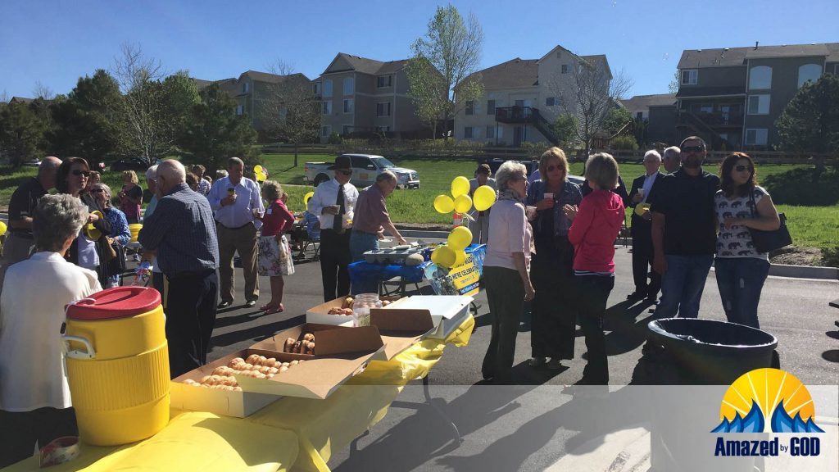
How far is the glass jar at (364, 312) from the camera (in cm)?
381.7
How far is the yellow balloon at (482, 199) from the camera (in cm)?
676.2
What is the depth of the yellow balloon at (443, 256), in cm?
667.2
